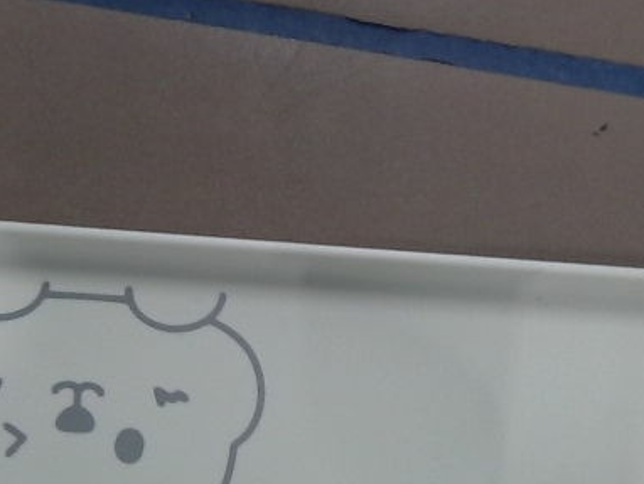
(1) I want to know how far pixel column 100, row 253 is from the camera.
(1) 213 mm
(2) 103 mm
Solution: (1)
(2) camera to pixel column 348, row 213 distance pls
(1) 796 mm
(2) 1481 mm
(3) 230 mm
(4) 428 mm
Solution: (3)
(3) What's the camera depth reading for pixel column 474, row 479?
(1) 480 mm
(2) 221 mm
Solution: (2)
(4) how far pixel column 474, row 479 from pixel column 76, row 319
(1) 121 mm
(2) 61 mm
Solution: (1)
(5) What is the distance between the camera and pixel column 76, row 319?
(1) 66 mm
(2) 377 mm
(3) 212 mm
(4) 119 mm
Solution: (3)
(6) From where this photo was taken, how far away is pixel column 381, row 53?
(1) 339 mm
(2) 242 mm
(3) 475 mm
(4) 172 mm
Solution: (2)
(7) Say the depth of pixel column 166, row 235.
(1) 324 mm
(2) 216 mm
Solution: (2)
